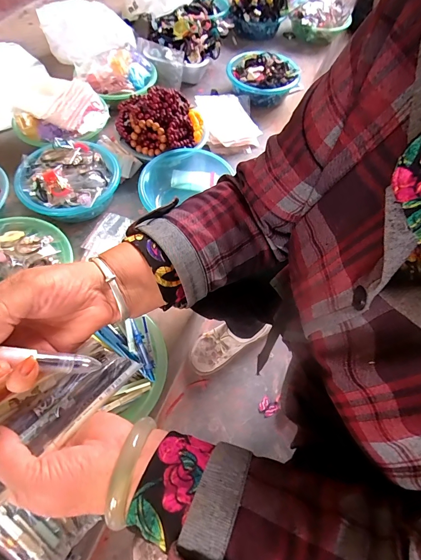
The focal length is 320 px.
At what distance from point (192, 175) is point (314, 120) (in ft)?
2.006

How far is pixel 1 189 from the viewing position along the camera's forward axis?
2.379ft

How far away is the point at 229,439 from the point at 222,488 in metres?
0.542

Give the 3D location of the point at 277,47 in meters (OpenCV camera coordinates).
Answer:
(0.265, -0.922, 1.249)

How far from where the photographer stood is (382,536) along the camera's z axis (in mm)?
206

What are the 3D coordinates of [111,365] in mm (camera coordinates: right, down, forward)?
(-96, 82, 305)

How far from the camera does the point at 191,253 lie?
309mm

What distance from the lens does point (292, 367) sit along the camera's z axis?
400 millimetres

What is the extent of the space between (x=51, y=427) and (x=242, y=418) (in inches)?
21.76

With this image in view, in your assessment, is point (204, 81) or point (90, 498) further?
point (204, 81)

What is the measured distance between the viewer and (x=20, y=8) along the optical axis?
49.57 inches

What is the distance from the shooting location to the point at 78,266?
261 mm

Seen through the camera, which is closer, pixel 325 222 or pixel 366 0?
pixel 325 222

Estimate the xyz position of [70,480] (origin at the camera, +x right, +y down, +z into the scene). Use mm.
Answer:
(-96, 137, 216)

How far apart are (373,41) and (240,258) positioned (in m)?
0.210

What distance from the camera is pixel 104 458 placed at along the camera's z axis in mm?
227

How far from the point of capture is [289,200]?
31.0 centimetres

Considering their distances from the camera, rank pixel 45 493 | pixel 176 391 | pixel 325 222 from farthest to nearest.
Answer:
pixel 176 391 → pixel 325 222 → pixel 45 493

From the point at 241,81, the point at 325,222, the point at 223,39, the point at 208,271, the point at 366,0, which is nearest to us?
the point at 325,222

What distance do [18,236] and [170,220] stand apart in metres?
0.478

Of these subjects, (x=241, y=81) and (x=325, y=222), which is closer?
(x=325, y=222)

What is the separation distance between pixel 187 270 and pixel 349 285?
145 millimetres

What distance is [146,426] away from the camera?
0.256 metres
